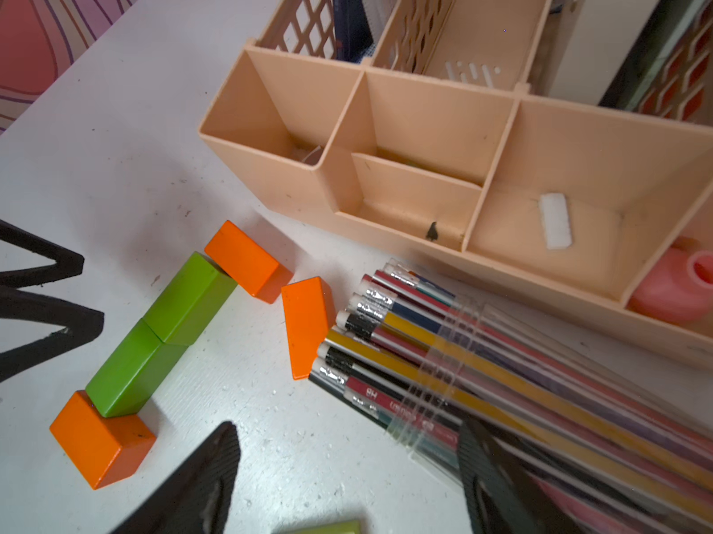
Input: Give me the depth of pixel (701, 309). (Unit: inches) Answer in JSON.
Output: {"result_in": 6}
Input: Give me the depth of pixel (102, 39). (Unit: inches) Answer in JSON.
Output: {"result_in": 15}
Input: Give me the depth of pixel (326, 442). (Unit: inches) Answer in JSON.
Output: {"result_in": 8}
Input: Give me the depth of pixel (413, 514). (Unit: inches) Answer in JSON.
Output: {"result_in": 7}
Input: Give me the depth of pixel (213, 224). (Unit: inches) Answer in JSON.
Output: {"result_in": 11}
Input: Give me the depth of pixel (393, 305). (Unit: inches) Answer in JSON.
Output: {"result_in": 6}
